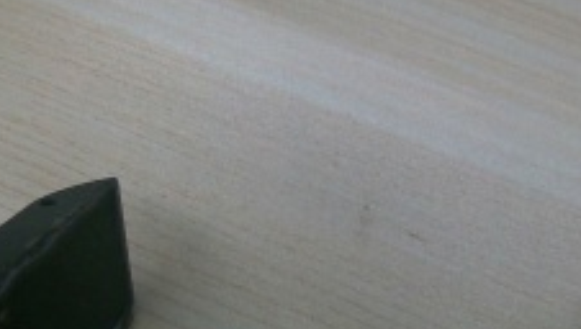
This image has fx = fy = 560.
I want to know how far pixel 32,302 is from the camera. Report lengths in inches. 2.6
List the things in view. A light wood-grained surface, a few small dark marks on it, and a dark angular piece that looks like a gripper finger.
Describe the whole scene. A pale, wood-grained surface fills the slightly blurry view, with faint streaks running diagonally across it. A dark, angular piece, probably a gripper finger, pokes in at the lower left. A couple of tiny dark marks sit on the surface to the right of it.
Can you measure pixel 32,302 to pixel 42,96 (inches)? 2.8
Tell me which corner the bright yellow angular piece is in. The angular piece in the lower left corner is black or very dark, not bright yellow.
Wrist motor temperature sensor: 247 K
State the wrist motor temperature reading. The wrist motor temperature reads 247 K.
